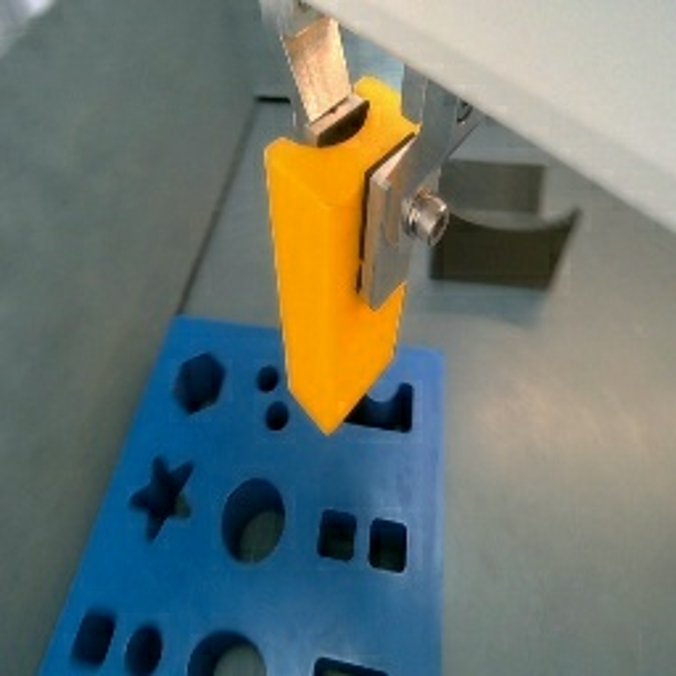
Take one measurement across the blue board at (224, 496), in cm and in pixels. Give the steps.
True size ≈ 22.8 cm
Opposite edges: (106, 496), (439, 496)
Size in the image = 439 − 106 = 333 px
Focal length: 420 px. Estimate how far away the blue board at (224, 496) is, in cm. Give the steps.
Distance from the camera = focal length × true size ÷ size in the image = 420 × 22.8 ÷ 333 = 28.8 cm
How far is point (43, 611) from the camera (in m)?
0.29
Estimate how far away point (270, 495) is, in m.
0.30
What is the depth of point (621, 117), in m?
0.06
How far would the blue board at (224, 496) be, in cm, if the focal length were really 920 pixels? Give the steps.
Distance from the camera = focal length × true size ÷ size in the image = 920 × 22.8 ÷ 333 = 63.0 cm
